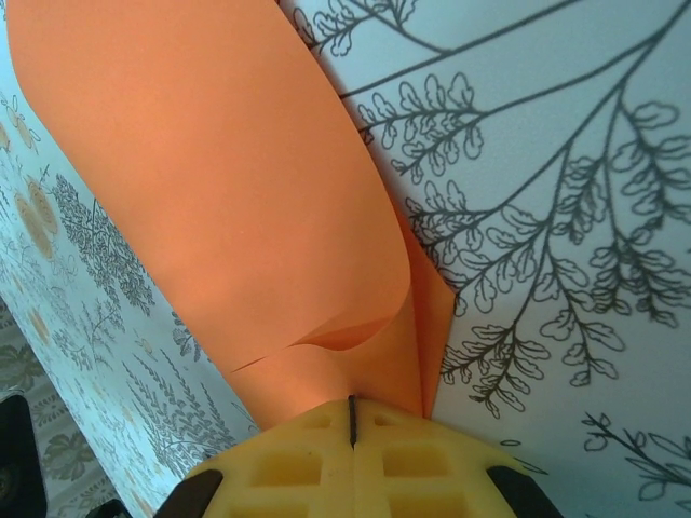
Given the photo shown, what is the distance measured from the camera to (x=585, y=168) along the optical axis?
46 mm

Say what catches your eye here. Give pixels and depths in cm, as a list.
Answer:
- paper [205, 162]: 9.0 cm

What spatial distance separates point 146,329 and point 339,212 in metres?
0.135

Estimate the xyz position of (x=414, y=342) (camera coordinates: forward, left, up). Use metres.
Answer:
(0.073, -0.011, -0.015)

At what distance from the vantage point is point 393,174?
2.47 inches

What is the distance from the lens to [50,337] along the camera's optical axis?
0.364 metres

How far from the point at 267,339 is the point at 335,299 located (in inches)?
1.25

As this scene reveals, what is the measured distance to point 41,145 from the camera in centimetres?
16.5

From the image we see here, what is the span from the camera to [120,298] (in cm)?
17.9

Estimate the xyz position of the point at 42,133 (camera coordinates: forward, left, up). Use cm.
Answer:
(15.9, 11.7, 4.8)

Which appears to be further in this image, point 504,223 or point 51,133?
point 51,133

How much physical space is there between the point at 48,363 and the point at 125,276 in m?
0.395

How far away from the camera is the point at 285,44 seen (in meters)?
0.064

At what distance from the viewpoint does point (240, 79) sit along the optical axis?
73 millimetres

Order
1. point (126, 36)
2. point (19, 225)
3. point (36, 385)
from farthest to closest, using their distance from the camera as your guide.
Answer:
1. point (36, 385)
2. point (19, 225)
3. point (126, 36)

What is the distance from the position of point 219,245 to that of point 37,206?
0.555 ft

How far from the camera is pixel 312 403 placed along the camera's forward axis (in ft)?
0.340

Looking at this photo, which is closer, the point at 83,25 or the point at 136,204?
the point at 83,25
